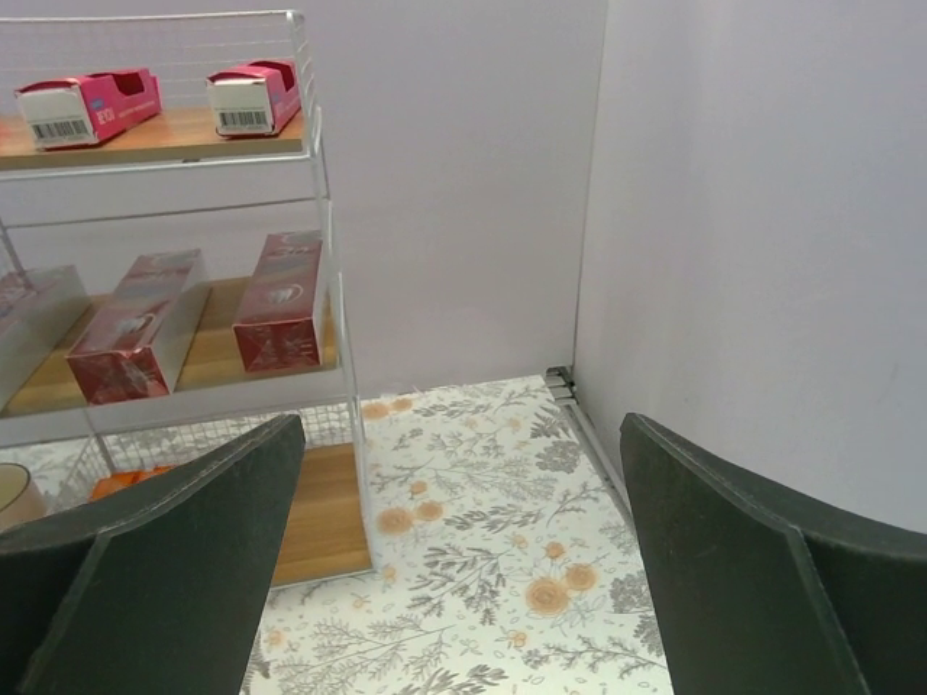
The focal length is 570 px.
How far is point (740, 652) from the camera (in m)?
0.084
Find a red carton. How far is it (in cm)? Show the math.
Pixel: (278, 326)
Opposite edges: (242, 302), (323, 302)
Span in pixels = 323 - 242 = 81 px
Real span ~ 6.1 cm
Distance from the camera = focal length * real span / span in pixels = 570 * 6.1 / 81 = 42.9 cm
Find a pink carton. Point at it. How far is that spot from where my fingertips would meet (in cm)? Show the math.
Where the fingertips would meet: pixel (458, 427), depth ~ 14.9 cm
Pink carton: pixel (68, 112), depth ~ 32.3 cm
Forward = object depth - fingertip depth = 32.3 - 14.9 = 17.4 cm
Right of the fingertips ~ -22.5 cm
Down from the fingertips ~ -15.8 cm
Total distance = sqrt(forward**2 + right**2 + down**2) = sqrt(17.4**2 + (-22.5)**2 + (-15.8)**2) = 32.5 cm
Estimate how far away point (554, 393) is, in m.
0.826
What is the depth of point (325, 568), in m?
0.556
